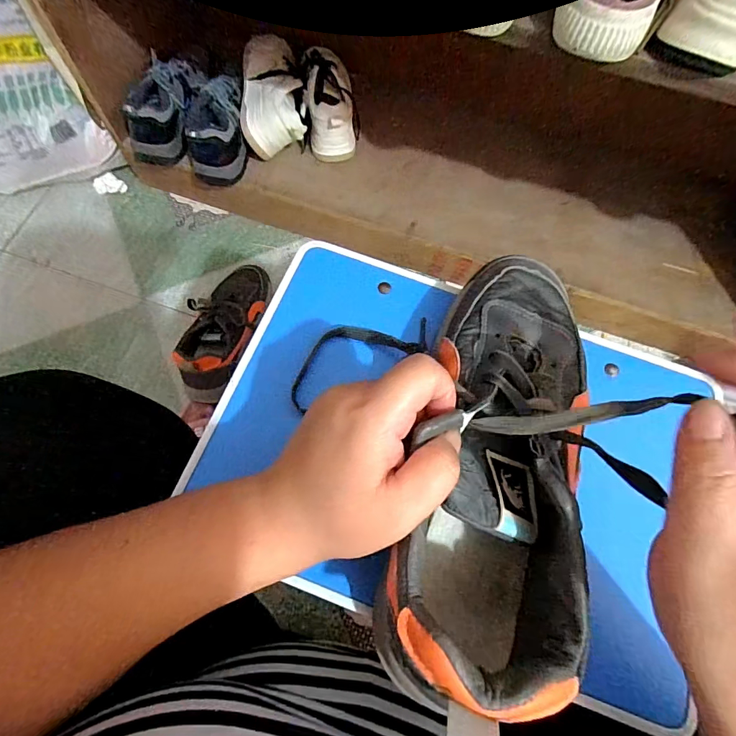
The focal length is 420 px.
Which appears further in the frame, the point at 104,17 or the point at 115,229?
the point at 115,229

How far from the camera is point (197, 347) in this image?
0.680m

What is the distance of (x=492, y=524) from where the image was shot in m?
0.210

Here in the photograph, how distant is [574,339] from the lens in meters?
0.275

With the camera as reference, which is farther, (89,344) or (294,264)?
(89,344)

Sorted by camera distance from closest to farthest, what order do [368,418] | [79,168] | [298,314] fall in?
[368,418] < [298,314] < [79,168]

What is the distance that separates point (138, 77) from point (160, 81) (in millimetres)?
51

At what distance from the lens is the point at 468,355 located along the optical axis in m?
0.259

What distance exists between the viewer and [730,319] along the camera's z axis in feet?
2.439

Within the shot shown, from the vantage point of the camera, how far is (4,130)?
730 mm

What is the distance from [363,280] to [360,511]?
206 mm

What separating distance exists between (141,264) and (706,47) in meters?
0.876

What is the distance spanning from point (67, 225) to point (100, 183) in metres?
0.108

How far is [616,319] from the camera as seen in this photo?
30.29 inches

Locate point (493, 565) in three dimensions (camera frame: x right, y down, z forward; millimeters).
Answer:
(74, 117, 248)

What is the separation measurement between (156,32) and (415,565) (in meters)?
0.928

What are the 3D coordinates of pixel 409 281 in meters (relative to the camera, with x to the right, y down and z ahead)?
(0.034, -0.070, 0.338)

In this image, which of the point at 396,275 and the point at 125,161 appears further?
the point at 125,161

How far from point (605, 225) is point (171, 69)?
81.7 centimetres

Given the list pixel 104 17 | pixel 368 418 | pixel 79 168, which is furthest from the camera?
pixel 79 168

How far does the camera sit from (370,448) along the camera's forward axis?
17.8cm

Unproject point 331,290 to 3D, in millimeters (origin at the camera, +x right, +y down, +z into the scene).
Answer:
(-29, -61, 332)

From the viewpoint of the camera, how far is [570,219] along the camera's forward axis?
0.762 meters
